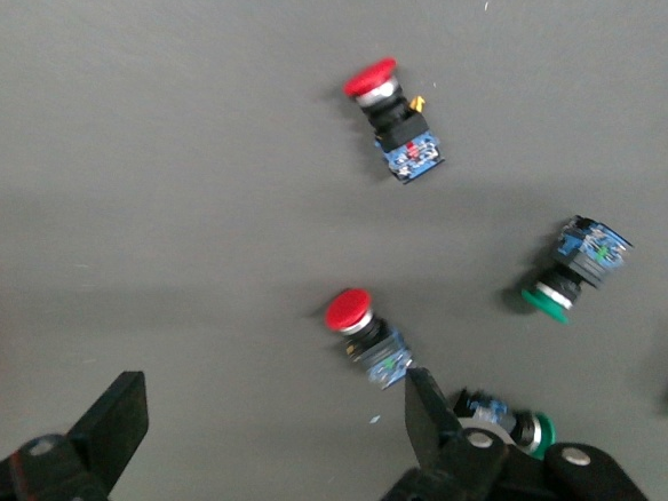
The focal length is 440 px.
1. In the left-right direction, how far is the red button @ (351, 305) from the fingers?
4.4 centimeters right
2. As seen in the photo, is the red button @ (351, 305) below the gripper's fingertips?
no
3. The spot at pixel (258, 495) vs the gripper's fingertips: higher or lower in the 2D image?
lower
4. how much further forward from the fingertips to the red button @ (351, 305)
16.2 centimeters
